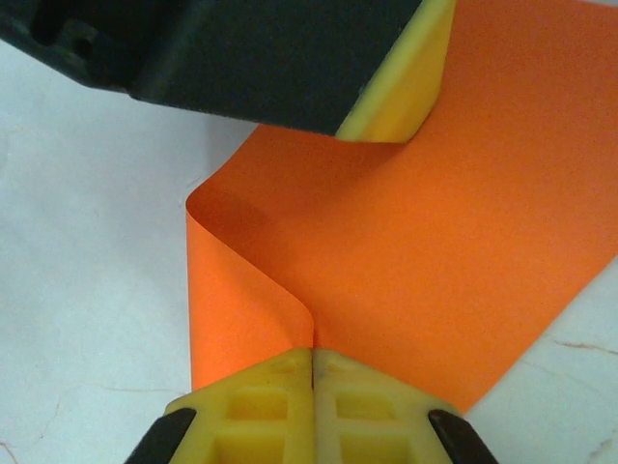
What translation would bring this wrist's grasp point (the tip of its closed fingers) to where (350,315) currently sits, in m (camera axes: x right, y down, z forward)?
(0.010, -0.011, 0.009)

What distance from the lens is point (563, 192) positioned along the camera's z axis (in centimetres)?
8.7

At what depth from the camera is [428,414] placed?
63mm

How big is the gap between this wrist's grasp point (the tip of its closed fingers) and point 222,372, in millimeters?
32

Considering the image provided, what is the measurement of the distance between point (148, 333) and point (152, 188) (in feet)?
0.18

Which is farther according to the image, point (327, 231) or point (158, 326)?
point (158, 326)

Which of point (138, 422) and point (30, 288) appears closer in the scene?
point (138, 422)

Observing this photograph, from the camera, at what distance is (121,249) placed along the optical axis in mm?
145

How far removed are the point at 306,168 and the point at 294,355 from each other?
56 mm

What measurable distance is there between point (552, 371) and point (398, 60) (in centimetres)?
7.4

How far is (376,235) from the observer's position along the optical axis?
0.10 meters

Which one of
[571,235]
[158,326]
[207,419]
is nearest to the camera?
[207,419]

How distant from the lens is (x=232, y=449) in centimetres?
6.0

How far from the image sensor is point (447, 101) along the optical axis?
0.10m

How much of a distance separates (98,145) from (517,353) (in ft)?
0.56

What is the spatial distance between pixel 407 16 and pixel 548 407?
0.278 ft

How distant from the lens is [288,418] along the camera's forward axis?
0.204ft

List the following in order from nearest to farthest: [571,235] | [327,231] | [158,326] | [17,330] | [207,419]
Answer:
[207,419] < [571,235] < [327,231] < [158,326] < [17,330]

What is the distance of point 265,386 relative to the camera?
7.2 cm

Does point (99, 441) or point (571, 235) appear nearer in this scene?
point (571, 235)

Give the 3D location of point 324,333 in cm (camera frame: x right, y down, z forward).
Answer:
(0.5, 2.8, 10.5)

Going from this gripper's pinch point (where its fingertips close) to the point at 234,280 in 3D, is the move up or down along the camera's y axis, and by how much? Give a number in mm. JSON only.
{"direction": "up", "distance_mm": 19}

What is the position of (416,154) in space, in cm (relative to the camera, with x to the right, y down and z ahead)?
(3.0, -2.1, 10.3)

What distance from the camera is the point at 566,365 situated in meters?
0.08

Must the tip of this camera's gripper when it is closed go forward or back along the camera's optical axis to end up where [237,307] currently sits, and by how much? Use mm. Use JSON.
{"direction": "forward", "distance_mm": 19}

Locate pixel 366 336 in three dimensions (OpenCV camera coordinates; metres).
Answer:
(0.016, 0.028, 0.100)

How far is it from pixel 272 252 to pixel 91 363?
0.09 metres
